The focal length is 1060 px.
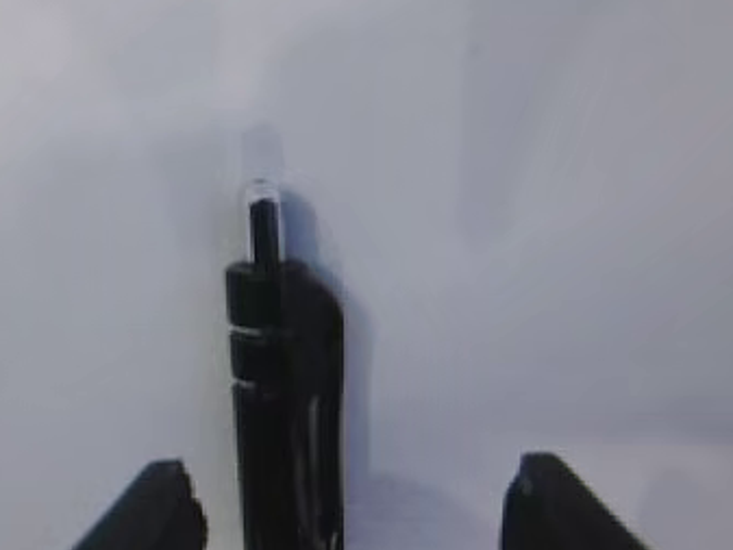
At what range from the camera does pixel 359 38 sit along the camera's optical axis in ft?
0.480

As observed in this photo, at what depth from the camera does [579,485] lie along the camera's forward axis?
0.355 feet

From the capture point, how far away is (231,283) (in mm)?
147

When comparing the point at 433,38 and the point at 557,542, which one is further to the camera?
the point at 433,38

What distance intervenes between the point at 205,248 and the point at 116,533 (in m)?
0.062

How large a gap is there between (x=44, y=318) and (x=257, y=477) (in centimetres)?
3.8

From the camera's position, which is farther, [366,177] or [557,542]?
[366,177]

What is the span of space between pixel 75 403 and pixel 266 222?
4.0 centimetres

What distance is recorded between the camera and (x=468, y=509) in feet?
0.528

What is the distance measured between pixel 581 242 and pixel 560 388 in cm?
2.2

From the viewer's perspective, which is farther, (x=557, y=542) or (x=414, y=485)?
(x=414, y=485)

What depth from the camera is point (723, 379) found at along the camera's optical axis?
15.7cm

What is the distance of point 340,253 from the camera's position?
153mm

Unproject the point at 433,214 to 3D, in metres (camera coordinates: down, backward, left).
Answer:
(-0.009, -0.152, -0.010)

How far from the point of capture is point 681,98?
0.149 metres

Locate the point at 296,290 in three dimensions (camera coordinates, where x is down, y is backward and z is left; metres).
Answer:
(0.002, -0.146, 0.010)

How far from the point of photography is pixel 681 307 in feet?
0.509

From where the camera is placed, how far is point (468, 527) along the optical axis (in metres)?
0.161

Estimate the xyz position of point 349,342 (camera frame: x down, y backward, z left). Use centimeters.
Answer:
(1.0, -15.5, 0.3)
